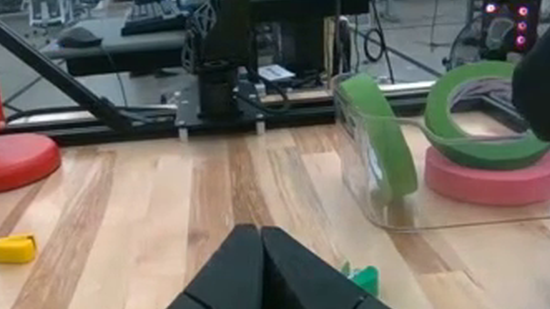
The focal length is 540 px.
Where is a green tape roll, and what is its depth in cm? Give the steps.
Location: (394, 171)
Edge pixels: (359, 76), (400, 197)
Size in the image = sqrt((400 - 359)^2 + (197 - 76)^2) = 128 px
Physical size: about 11.3 cm
Distance = focal length * physical size / size in the image = 540 * 11.3 / 128 = 47.7 cm
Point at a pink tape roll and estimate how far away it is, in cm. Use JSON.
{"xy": [482, 186], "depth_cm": 49.1}
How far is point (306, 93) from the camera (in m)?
0.854
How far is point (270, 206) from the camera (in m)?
0.538
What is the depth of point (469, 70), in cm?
55.0
